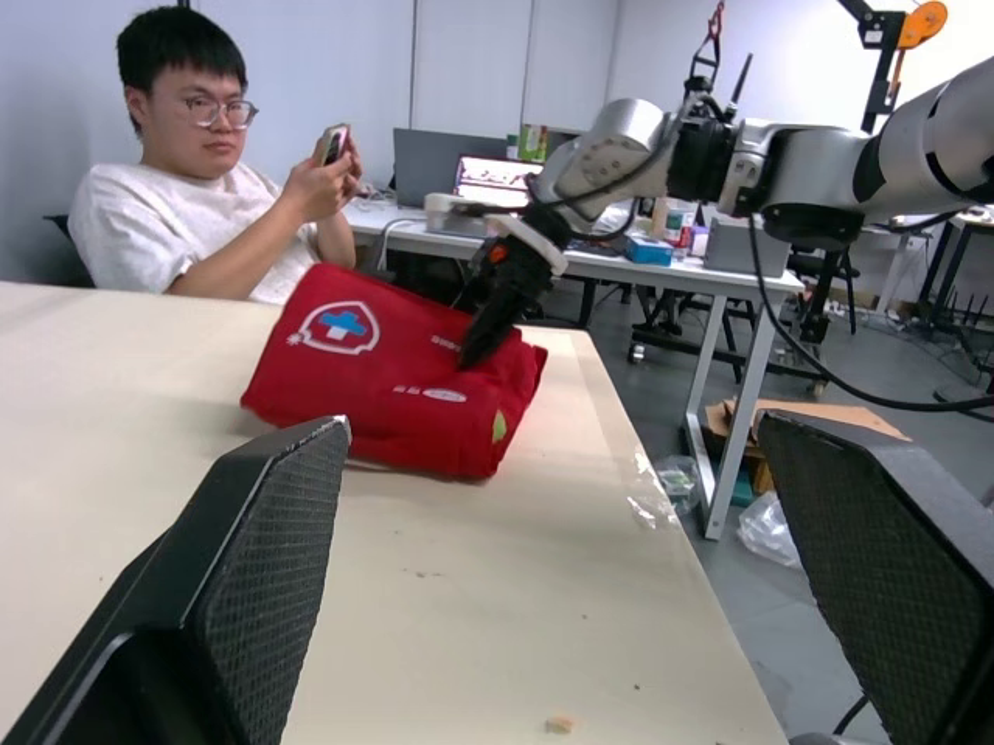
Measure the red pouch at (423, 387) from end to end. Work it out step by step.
True size ≈ 18.2 cm
Edges: (271, 334), (520, 422)
Size in the image = √((520 - 271)² + (422 - 334)²) = 264 px
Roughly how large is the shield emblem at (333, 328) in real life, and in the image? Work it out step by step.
True size ≈ 5.3 cm
Edges: (300, 328), (378, 328)
Size in the image = 378 - 300 = 78 px
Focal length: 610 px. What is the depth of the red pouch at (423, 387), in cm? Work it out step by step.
Distance = focal length × true size / size in the image = 610 × 18.2 / 264 = 42.1 cm
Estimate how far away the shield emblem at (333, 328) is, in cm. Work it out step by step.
Distance = focal length × true size / size in the image = 610 × 5.3 / 78 = 41.4 cm
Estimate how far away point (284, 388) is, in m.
0.41
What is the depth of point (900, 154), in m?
0.33
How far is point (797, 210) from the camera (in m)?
0.39
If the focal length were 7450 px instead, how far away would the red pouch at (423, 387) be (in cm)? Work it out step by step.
Distance = focal length × true size / size in the image = 7450 × 18.2 / 264 = 513.6 cm
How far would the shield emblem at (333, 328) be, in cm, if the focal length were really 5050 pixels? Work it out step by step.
Distance = focal length × true size / size in the image = 5050 × 5.3 / 78 = 343.1 cm
